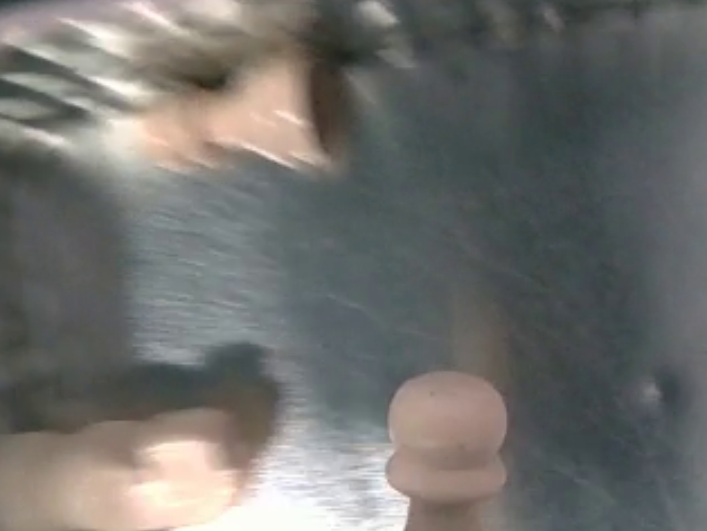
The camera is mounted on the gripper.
Q: How far is the spot at <266, 453> from where the picture was taken?
A: About 138 mm.
Q: what depth is the spot at <606, 149> at
A: About 129 mm.
Q: How far off is the spot at <496, 129> from whoever took this picture?
A: About 131 mm.
Q: Give the 3D distance separating the spot at <606, 149> and the spot at <280, 293>.
A: About 54 mm.
Q: What distance separates the spot at <224, 286> from the spot at <496, 129>?
A: About 48 mm.
Q: In this image, is the spot at <287, 46> over 200 mm away from the camera? (yes/no)
A: No.
Q: distance from the spot at <287, 46> to the spot at <266, 453>?
A: About 61 mm.
